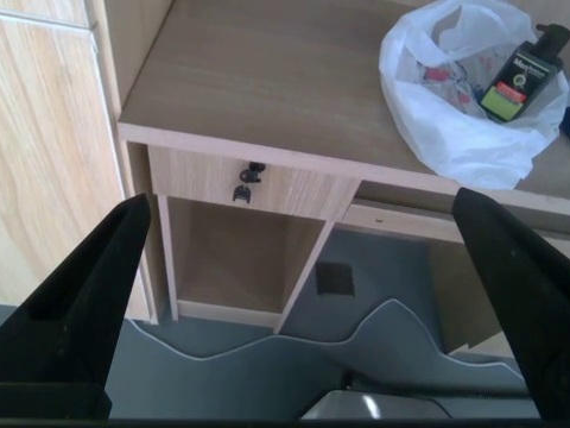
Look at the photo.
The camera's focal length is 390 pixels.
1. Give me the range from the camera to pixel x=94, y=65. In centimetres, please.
40.8 cm.
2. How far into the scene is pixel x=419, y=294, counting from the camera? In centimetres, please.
123.2 cm.
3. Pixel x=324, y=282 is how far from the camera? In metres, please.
1.173 m.
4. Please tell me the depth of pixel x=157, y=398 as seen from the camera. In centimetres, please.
91.6 cm.
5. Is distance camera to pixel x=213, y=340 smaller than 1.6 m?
Yes.
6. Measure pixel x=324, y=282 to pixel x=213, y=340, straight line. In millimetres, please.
368 mm.
